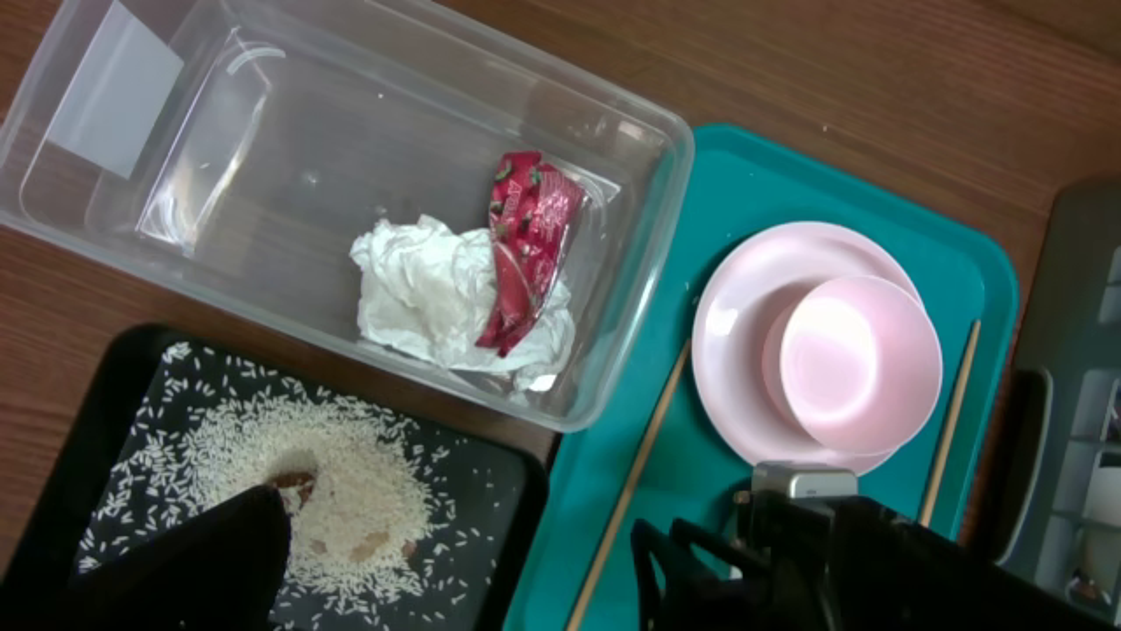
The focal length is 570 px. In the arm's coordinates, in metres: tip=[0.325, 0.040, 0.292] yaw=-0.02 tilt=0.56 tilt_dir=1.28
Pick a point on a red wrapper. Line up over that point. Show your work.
Red wrapper: pixel (535, 195)
Spot straight below the gripper: (493, 412)
Gap right in the picture ~ 0.024 m
Gap up in the picture ~ 0.133 m
Picture right, in the arm's axes = (cos(yaw), sin(yaw)) = (cos(-0.02), sin(-0.02)) = (1.000, -0.020)
Picture up, in the arm's axes = (-sin(yaw), cos(yaw)) = (0.020, 1.000)
Move = gap right * picture right + gap up * picture up = 0.024 * (1.000, -0.020) + 0.133 * (0.020, 1.000) = (0.027, 0.133) m
New position = tip + move = (0.325, 0.040) + (0.027, 0.133) = (0.352, 0.173) m
Length of the move = sqrt(0.027**2 + 0.133**2) = 0.136 m
Lined up before the move (within 0.02 m)? 0.136 >= 0.02, so no
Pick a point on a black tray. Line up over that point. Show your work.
Black tray: pixel (130, 370)
Spot straight below the gripper: (493, 412)
Gap right in the picture ~ -0.223 m
Gap up in the picture ~ 0.021 m
Picture right, in the arm's axes = (cos(yaw), sin(yaw)) = (cos(-0.02), sin(-0.02)) = (1.000, -0.020)
Picture up, in the arm's axes = (-sin(yaw), cos(yaw)) = (0.020, 1.000)
Move = gap right * picture right + gap up * picture up = -0.223 * (1.000, -0.020) + 0.021 * (0.020, 1.000) = (-0.223, 0.025) m
New position = tip + move = (0.325, 0.040) + (-0.223, 0.025) = (0.102, 0.065) m
Length of the move = sqrt((-0.223)**2 + 0.025**2) = 0.224 m
Lined up before the move (within 0.02 m)? 0.224 >= 0.02, so no
